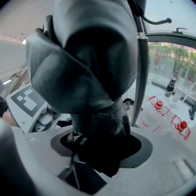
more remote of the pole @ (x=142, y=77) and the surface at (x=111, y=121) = the pole @ (x=142, y=77)
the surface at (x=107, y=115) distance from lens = 6.2 cm
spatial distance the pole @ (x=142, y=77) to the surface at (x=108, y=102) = 21.2 cm
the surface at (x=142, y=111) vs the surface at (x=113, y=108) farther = the surface at (x=142, y=111)
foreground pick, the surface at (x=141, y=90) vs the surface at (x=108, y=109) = the surface at (x=108, y=109)
